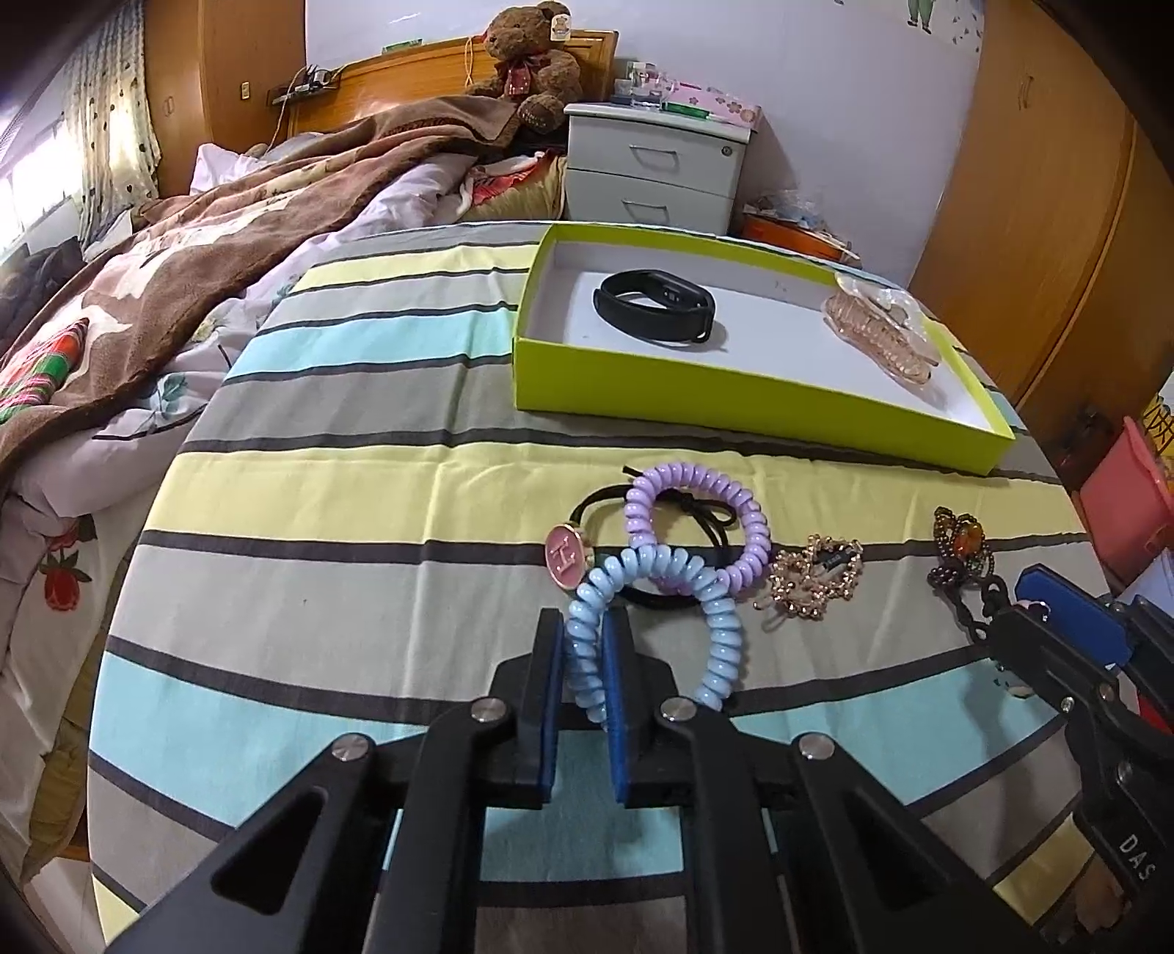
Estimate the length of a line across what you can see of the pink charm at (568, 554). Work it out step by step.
Actual size ≈ 1.5 cm
Edge pixels: (547, 569), (586, 543)
Apparent size = √((586 − 547)² + (569 − 543)²) = 47 px
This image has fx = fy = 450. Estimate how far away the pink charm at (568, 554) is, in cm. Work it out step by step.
Distance from the camera = focal length × actual size ÷ apparent size = 450 × 1.5 ÷ 47 = 14.4 cm
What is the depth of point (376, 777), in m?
0.064
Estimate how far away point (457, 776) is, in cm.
6.1
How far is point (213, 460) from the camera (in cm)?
15.9
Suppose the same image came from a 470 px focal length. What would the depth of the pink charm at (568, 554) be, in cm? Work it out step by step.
Distance from the camera = focal length × actual size ÷ apparent size = 470 × 1.5 ÷ 47 = 15.0 cm
